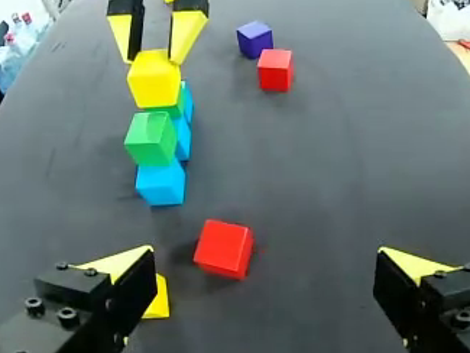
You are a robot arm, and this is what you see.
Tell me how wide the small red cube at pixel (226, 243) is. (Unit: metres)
about 0.034 metres
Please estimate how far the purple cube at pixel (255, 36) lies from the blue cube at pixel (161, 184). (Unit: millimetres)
about 195 millimetres
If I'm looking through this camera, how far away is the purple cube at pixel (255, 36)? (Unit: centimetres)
about 32.5 centimetres
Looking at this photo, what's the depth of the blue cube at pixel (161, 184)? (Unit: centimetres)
about 21.9 centimetres
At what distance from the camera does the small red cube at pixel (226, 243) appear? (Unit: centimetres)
about 18.9 centimetres
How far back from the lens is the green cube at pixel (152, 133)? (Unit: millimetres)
about 211 millimetres
